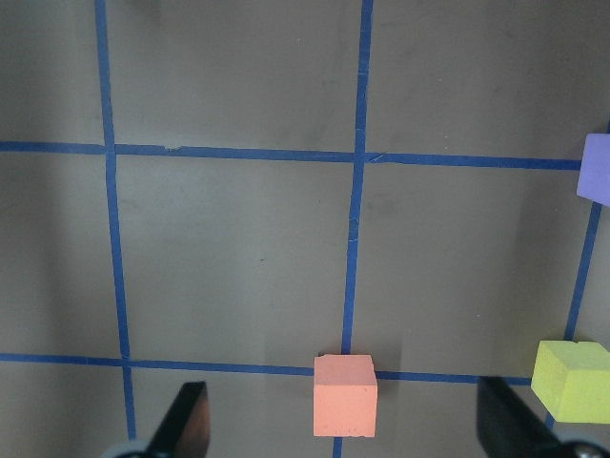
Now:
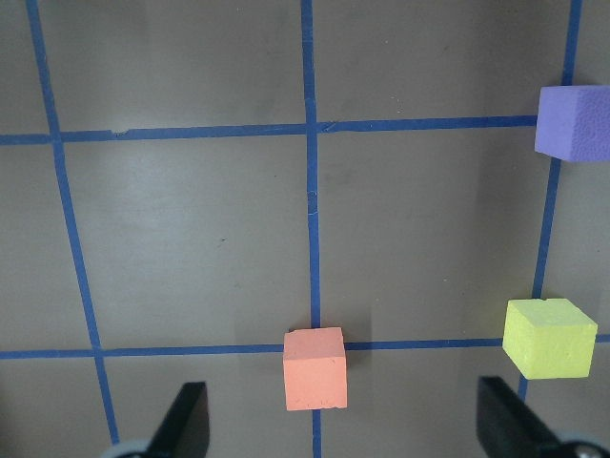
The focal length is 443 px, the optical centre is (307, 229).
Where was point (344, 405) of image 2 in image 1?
[372, 434]
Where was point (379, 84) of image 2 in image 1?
[429, 120]
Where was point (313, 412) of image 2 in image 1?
[334, 441]
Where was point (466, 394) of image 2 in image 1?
hidden
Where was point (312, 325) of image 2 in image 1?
[342, 351]
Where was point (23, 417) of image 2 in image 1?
[44, 422]
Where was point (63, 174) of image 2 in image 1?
[113, 184]
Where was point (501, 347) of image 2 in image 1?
[530, 387]
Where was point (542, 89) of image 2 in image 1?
[588, 135]
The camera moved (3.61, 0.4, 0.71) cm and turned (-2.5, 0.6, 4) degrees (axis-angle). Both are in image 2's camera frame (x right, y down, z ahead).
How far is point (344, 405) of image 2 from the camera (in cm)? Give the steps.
In image 1: (372, 434)
Lens distortion: small
Corrected for the turn = (372, 434) rotated by (2.5, -0.6, -4) degrees = (379, 406)
Parallax in x = 379 − 344 = 35 px
Pixels from centre = 379 − 307 = 72 px
Depth = (focal length × move right − pixels from centre × move ahead) ÷ parallax = (443 × 3.61 − 72 × 0.71) ÷ 35 = (1599.23 − 51.12) ÷ 35 = 1548.11 ÷ 35 = 44.2 cm
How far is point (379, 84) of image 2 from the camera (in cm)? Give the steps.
In image 1: (429, 120)
Lens distortion: small
Corrected for the turn = (429, 120) rotated by (2.5, -0.6, -4) degrees = (417, 91)
Parallax in x = 417 − 379 = 38 px
Pixels from centre = 417 − 307 = 110 px
Depth = (focal length × move right − pixels from centre × move ahead) ÷ parallax = (443 × 3.61 − 110 × 0.71) ÷ 38 = (1599.23 − 78.1) ÷ 38 = 1521.13 ÷ 38 = 40.0 cm
